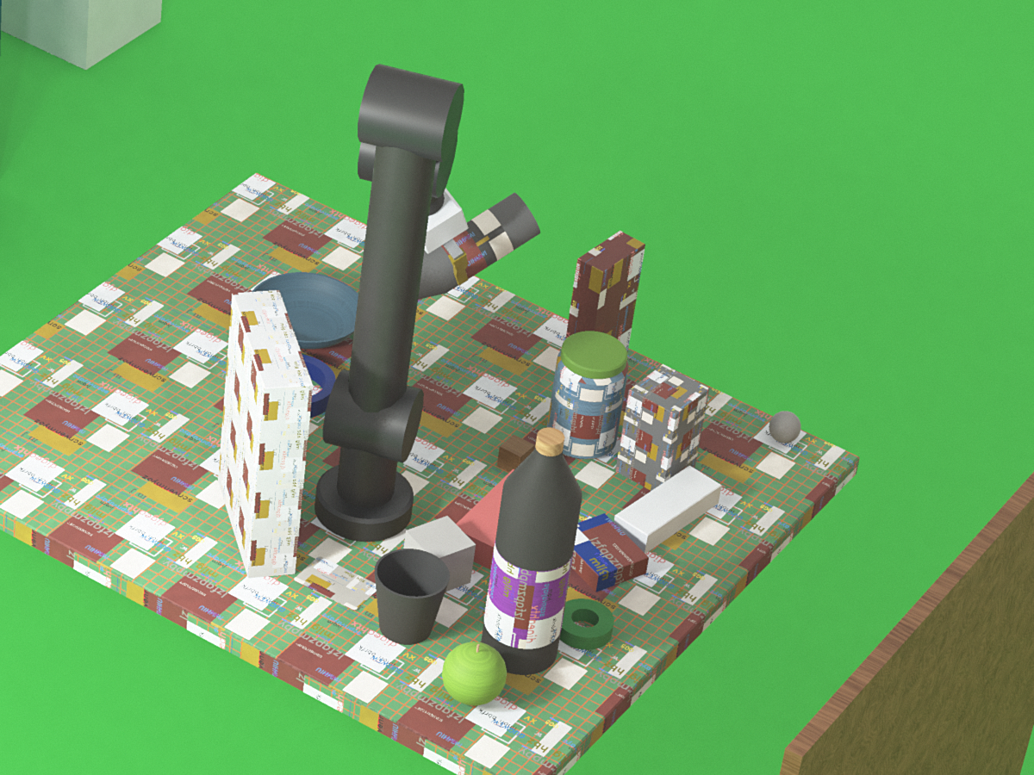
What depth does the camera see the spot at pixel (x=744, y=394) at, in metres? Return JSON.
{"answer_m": 5.83}
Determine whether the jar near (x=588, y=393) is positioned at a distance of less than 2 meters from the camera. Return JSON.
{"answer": false}
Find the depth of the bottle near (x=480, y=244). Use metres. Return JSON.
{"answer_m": 4.28}
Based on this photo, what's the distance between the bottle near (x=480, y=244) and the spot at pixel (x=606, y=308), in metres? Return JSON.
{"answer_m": 0.18}
